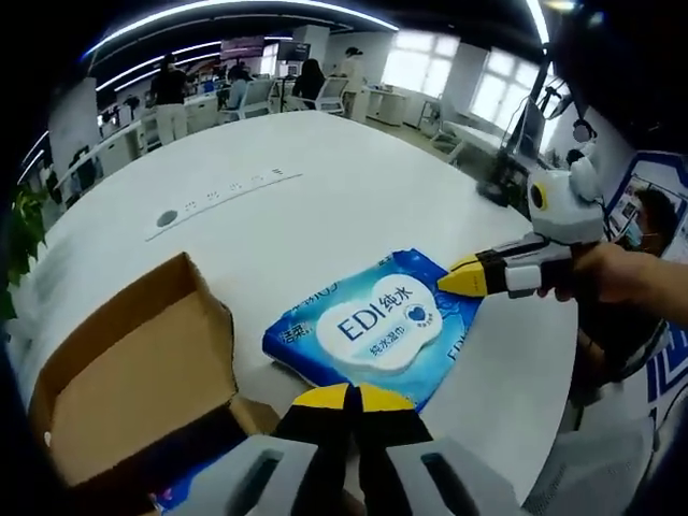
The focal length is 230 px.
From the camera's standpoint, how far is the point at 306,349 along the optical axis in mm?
148

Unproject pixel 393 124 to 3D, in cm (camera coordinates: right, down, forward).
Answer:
(73.3, -293.3, 348.8)

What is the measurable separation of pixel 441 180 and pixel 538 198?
35.8 cm

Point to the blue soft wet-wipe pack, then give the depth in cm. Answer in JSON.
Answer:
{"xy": [376, 325], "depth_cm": 16.7}

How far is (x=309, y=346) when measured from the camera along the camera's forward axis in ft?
0.491

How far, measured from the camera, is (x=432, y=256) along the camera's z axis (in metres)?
0.287

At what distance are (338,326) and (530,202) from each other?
0.216 m

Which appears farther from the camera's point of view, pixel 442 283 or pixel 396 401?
pixel 442 283

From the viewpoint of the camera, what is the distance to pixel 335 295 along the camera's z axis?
18.0cm

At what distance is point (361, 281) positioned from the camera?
19.3 centimetres

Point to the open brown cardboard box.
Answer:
(130, 376)

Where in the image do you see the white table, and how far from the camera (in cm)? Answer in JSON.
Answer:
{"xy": [323, 192], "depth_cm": 33.9}

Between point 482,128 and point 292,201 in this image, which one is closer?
point 292,201

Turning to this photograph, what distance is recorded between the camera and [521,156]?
1.751 feet

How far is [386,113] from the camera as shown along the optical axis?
3384 mm

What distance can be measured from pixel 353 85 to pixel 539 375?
3582 mm

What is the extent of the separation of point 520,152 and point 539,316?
0.622 metres

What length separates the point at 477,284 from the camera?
17.7 centimetres

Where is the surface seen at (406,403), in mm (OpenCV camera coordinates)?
(23, 55, 88)

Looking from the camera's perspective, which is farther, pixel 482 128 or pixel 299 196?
pixel 482 128
